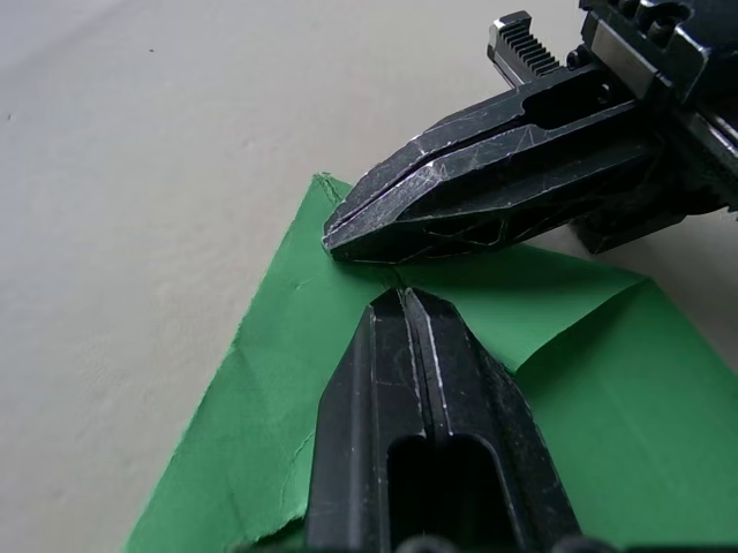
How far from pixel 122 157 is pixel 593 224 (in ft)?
0.405

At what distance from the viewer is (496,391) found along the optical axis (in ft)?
0.215

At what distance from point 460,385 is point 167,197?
3.33 inches

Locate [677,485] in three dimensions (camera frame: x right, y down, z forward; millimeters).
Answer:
(63, 43, 92)

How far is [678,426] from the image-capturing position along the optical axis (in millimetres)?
97

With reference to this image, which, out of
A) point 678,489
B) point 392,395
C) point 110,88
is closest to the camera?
point 392,395

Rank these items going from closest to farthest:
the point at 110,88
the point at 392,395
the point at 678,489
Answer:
the point at 392,395 → the point at 678,489 → the point at 110,88

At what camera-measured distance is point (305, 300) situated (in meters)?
0.101

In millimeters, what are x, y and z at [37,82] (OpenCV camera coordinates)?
(-91, -53, 122)

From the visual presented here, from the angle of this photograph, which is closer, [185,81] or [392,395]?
[392,395]

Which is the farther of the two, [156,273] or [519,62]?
[519,62]

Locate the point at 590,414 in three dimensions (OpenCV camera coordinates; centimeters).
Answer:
(4.8, 3.0, 9.7)

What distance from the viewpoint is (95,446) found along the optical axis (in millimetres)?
77

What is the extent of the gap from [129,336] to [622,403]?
10.5cm

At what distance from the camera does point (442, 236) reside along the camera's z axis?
10.2 cm

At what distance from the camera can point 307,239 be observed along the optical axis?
0.358 feet

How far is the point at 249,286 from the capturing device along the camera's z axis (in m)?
0.099

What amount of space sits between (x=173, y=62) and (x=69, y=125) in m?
0.037

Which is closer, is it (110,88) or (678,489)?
(678,489)

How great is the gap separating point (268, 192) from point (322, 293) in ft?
0.102

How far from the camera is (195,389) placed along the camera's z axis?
0.277ft

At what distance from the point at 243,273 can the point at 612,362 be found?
0.086 meters

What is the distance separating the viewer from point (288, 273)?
0.103m
